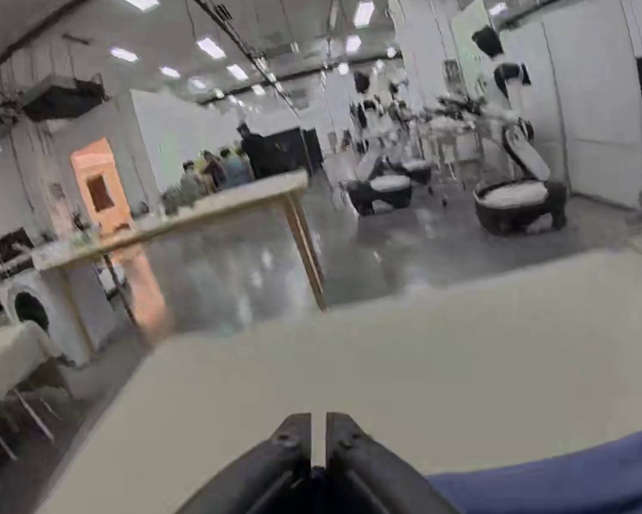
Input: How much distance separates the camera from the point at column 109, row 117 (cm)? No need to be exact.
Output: I'd say 556 centimeters.
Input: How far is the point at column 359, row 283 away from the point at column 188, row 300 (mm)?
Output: My estimate is 1469 millimeters.
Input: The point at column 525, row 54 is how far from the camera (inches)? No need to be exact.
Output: Around 106 inches.
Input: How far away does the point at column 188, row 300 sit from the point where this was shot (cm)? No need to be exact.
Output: Depth: 271 centimeters.
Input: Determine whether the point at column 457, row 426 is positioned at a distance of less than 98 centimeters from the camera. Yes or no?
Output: Yes.
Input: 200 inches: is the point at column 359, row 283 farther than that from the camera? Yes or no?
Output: No.
